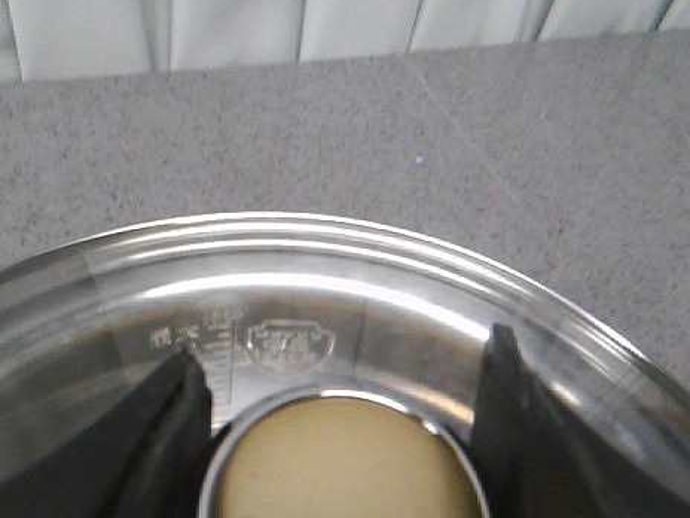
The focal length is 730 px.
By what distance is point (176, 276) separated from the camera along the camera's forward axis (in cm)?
20.9

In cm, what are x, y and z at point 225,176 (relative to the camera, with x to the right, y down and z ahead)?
(-7.2, -5.0, 43.8)

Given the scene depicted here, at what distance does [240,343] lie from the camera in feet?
0.72

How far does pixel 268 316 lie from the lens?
0.22 metres

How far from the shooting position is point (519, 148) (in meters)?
0.51

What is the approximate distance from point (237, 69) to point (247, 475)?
1.497 ft

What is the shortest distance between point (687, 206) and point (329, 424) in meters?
0.45

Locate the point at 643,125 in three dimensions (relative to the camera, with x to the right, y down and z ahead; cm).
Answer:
(22.6, -10.1, 54.9)

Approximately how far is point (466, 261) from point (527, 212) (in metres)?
0.25

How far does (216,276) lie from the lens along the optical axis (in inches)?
8.40

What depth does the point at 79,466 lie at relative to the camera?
8.3cm

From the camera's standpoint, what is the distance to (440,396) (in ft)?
0.73

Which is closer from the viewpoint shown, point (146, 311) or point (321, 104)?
point (146, 311)

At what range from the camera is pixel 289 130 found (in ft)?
1.57

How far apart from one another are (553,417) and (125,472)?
0.05 meters

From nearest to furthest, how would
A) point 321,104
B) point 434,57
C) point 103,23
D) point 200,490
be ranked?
point 200,490 → point 103,23 → point 321,104 → point 434,57

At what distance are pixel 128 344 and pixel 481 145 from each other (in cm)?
35.1

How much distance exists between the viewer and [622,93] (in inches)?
22.77

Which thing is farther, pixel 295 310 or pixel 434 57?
pixel 434 57

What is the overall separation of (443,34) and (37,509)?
1.822ft

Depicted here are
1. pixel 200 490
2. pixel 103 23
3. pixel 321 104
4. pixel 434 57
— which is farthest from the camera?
pixel 434 57

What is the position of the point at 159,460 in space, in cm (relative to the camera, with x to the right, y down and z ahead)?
(-2.3, 2.5, 9.4)
